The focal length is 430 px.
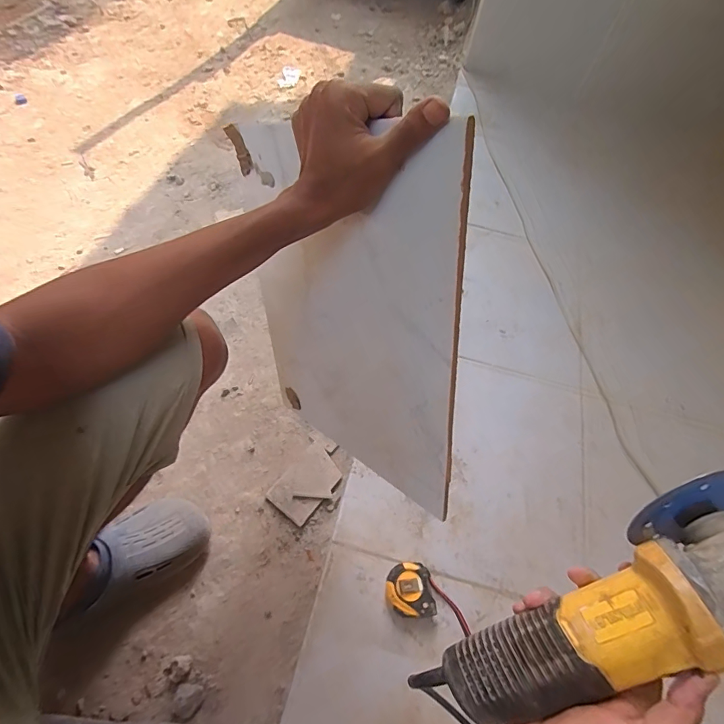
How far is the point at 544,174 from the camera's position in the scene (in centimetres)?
136.3

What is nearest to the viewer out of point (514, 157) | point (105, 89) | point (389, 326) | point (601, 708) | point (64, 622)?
point (601, 708)

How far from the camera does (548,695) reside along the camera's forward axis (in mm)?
298

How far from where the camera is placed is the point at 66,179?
4.019ft

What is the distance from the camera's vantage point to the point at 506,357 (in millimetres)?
889

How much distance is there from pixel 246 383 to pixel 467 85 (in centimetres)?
138.9

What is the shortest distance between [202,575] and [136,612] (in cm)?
10.0

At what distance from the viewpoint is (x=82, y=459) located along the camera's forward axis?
0.384 metres

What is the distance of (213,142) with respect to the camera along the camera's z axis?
4.663 feet

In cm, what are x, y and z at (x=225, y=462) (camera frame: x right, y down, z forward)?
(-25.4, 18.6, 79.2)

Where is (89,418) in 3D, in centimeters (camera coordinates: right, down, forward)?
(-23.9, 4.9, 37.4)

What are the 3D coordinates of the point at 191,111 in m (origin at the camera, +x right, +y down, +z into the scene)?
(-0.605, -0.890, 1.517)

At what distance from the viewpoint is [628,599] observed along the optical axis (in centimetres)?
29.9

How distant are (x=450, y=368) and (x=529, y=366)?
578 mm

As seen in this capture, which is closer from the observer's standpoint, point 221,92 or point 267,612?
point 267,612

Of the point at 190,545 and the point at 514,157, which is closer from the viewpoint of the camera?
the point at 190,545

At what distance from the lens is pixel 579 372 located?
0.896m

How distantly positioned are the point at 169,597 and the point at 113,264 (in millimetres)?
555

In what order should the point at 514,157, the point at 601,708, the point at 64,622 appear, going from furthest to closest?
the point at 514,157 → the point at 64,622 → the point at 601,708

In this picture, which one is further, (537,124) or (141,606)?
(537,124)

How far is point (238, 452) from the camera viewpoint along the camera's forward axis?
80.4cm

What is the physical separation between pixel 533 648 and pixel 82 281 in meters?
0.434

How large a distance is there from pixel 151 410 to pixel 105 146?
1358 mm
